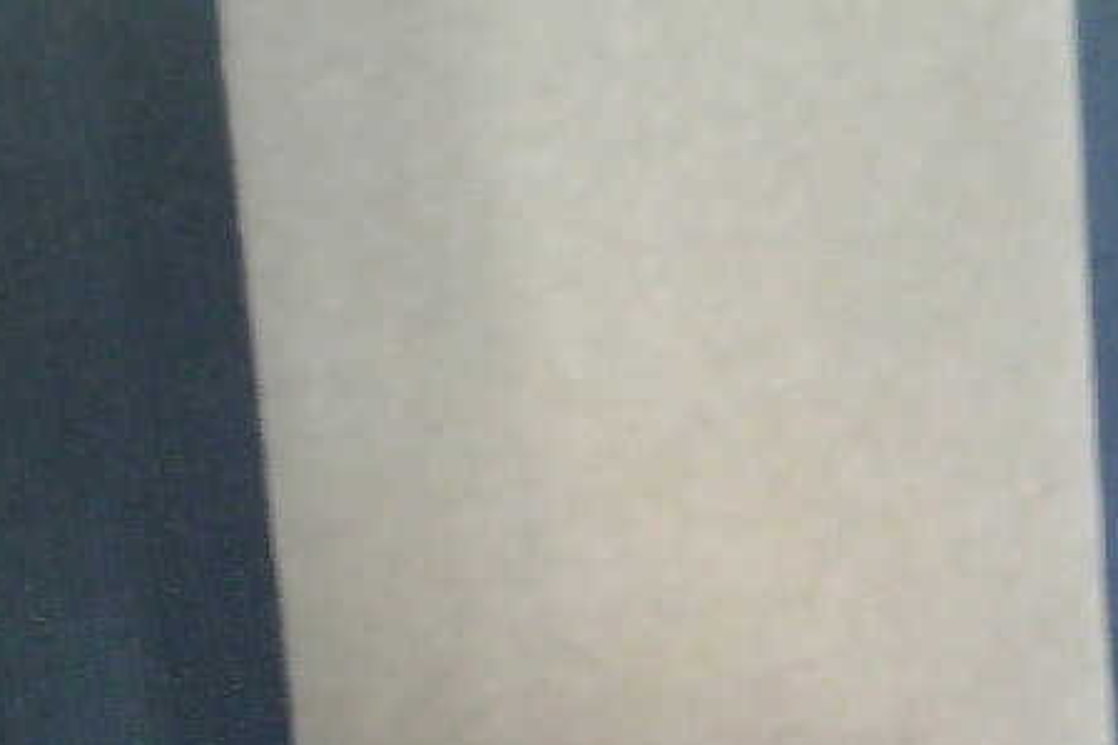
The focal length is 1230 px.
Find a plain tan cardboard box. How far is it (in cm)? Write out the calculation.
Location: (673, 310)
Endpoints: (286, 618), (1099, 572)
Span in the image = sqrt((1099 - 286)^2 + (618 - 572)^2) = 814 px
True span ≈ 5.1 cm
Depth = focal length * true span / span in the image = 1230 * 5.1 / 814 = 7.7 cm
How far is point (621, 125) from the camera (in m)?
0.076
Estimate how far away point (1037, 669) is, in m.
0.076
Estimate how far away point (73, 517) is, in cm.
25.8
